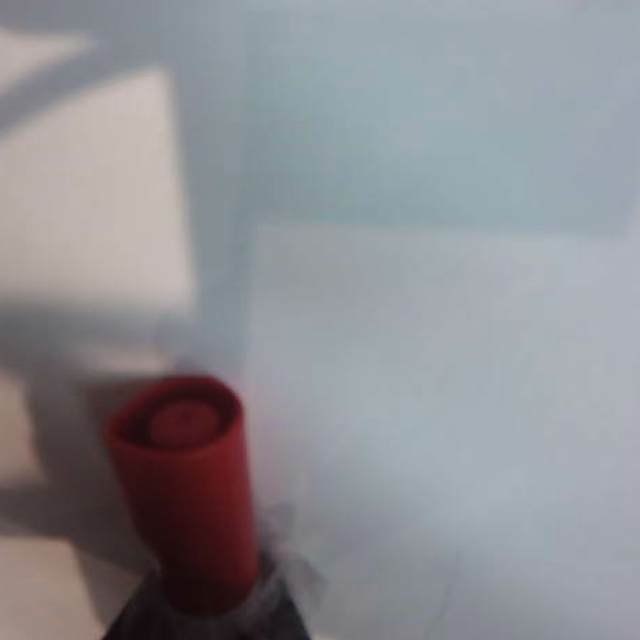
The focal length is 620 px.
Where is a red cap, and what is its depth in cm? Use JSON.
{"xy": [175, 441], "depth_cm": 7.2}
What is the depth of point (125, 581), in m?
0.108
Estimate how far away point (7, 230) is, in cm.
7.2
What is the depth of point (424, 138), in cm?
6.5
